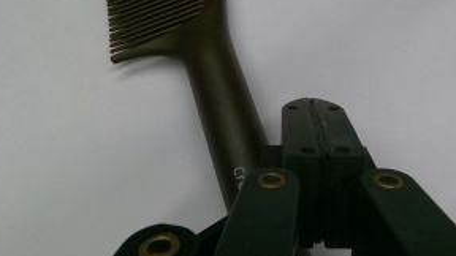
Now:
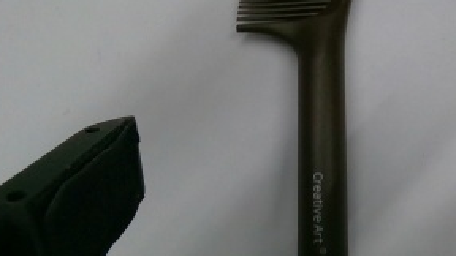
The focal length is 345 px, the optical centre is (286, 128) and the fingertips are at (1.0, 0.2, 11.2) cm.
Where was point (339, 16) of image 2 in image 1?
[216, 12]
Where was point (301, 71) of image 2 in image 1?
[192, 78]
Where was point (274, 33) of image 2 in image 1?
[154, 52]
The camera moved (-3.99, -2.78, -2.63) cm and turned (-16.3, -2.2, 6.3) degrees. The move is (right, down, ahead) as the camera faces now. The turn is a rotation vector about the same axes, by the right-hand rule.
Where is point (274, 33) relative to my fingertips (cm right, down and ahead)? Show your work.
In image 1: (154, 52)
Lens distortion: small
Corrected for the turn = (154, 52) rotated by (16.3, 2.2, -6.3) degrees = (142, -42)
Parallax in x = 142 - 274 = -132 px
Pixels from centre = 142 - 286 = -144 px
Depth = (focal length * move right - pixels from centre * move ahead) / parallax = (345 * (-3.99) - (-144) * (-2.63)) / (-132) = (-1376.55 - 378.72) / (-132) = -1755.27 / (-132) = 13.3 cm
Right of the camera = (x - centre x) * depth / focal length = (274 - 286) * 13.3 / 345 = -0.5 cm
Down from the camera = (y - centre y) * depth / focal length = (33 - 128) * 13.3 / 345 = -3.7 cm
Offset = (right, down, depth) - fingertips = (-0.5, -3.7, 13.3) - (1.0, 0.2, 11.2) = (-1.5, -3.9, 2.1) cm
Between the fingers? no
